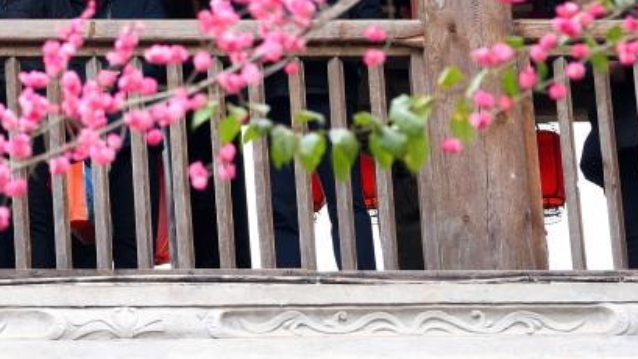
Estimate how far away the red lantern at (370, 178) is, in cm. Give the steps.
Endpoints: (365, 153), (372, 211)
Actual span ≈ 20.6 cm
Span in pixels = √((372 - 365)² + (211 - 153)²) = 58 px
Focal length ≈ 5130 px
Depth = focal length × actual span / span in pixels = 5130 × 20.6 / 58 = 1822.0 cm
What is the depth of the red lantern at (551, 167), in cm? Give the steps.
Endpoints: (547, 127), (554, 217)
Actual span ≈ 34.7 cm
Span in pixels = √((554 - 547)² + (217 - 127)²) = 90 px
Depth = focal length × actual span / span in pixels = 5130 × 34.7 / 90 = 1977.9 cm
